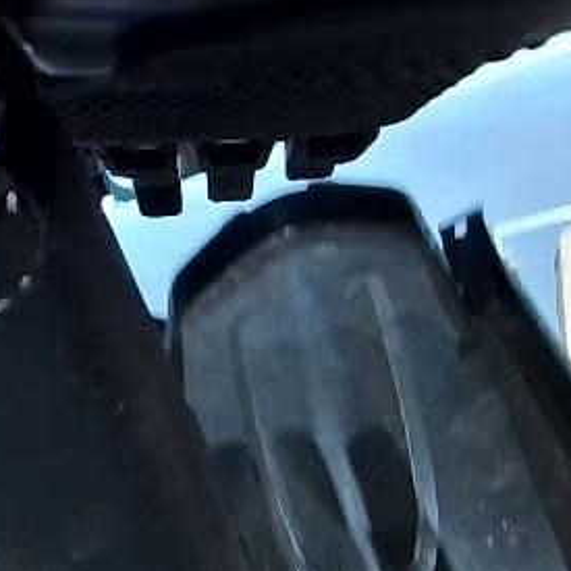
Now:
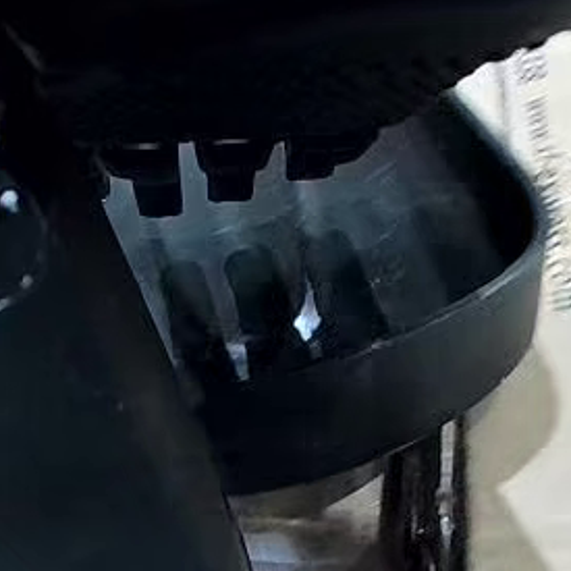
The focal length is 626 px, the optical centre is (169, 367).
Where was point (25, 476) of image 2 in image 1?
on the gripper
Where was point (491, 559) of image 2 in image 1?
out of view
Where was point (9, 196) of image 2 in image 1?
on the gripper
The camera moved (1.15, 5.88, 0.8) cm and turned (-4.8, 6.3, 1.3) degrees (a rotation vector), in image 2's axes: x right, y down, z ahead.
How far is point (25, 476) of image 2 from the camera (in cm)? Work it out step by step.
In image 1: it moves with the camera, so can't triangulate
Depth: about 6.4 cm
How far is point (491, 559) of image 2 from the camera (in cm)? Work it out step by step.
In image 1: out of view, so can't triangulate
Depth: about 12.7 cm
